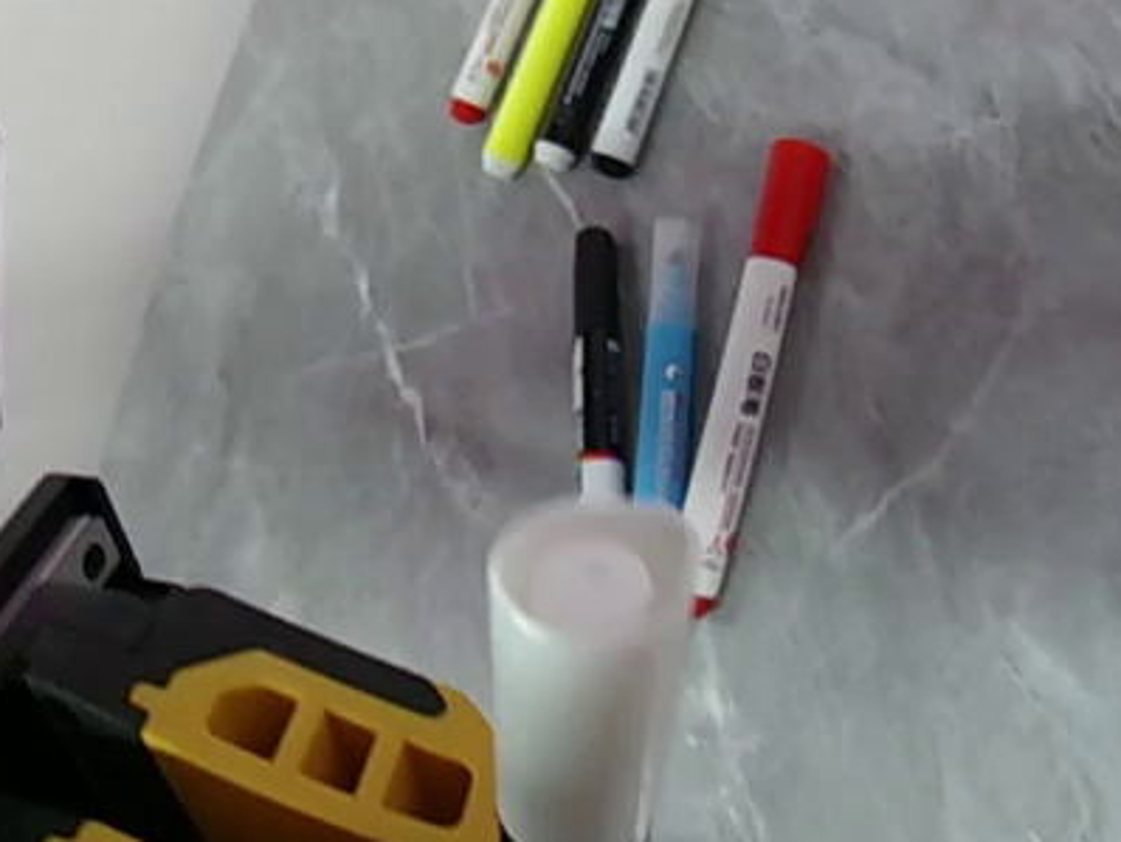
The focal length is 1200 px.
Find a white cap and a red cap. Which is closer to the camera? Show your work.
White cap: at (584, 575), depth ≈ 8.5 cm
Red cap: at (795, 176), depth ≈ 34.9 cm
Depths: 8.5 < 34.9
Closer: white cap
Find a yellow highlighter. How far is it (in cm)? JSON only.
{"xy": [561, 15], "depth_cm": 44.7}
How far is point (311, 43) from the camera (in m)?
0.607
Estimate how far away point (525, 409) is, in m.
0.425
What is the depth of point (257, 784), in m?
0.132
